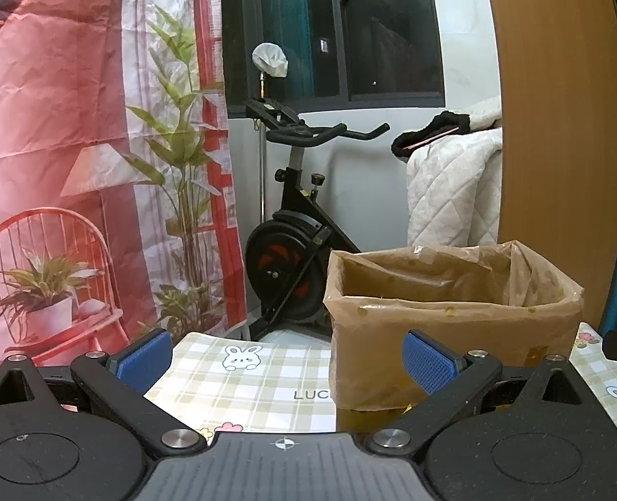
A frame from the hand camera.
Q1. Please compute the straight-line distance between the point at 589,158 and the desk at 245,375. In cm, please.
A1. Around 81.6 centimetres.

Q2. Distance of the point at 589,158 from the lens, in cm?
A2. Around 56.8 centimetres.

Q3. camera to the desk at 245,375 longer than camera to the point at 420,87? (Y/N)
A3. N.

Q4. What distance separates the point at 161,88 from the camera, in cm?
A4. Around 93.0 centimetres.

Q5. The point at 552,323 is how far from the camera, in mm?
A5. Around 315 millimetres.

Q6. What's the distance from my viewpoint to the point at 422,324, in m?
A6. Around 0.332 metres.

